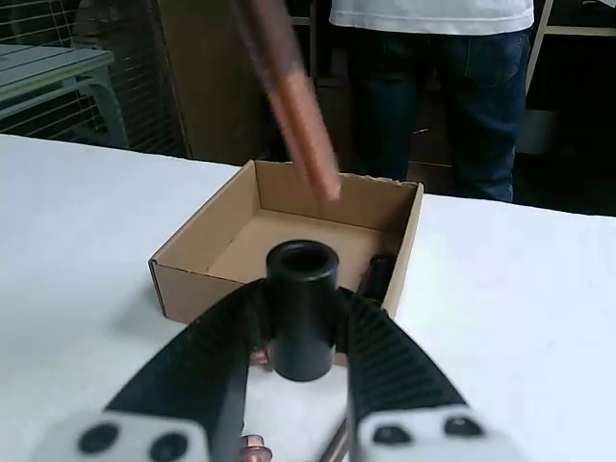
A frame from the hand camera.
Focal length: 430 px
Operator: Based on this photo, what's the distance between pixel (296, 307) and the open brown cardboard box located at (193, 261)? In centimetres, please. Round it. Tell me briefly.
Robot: Best guess: 23 centimetres.
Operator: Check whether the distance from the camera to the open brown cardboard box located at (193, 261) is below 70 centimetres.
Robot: Yep.
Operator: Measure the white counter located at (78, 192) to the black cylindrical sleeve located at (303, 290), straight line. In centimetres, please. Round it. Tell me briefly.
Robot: Around 41 centimetres, point to point.
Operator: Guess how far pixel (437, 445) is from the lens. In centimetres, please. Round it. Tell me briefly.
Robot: Looks like 7 centimetres.
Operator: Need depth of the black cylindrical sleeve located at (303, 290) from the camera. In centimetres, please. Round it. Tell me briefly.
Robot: 12 centimetres or so.
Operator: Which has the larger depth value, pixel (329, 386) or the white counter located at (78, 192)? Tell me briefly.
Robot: My answer is the white counter located at (78, 192).
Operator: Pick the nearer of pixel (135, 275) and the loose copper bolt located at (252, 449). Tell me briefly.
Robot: Pretty sure it's the loose copper bolt located at (252, 449).
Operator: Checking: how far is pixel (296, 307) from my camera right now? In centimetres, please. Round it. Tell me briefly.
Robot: 12 centimetres.
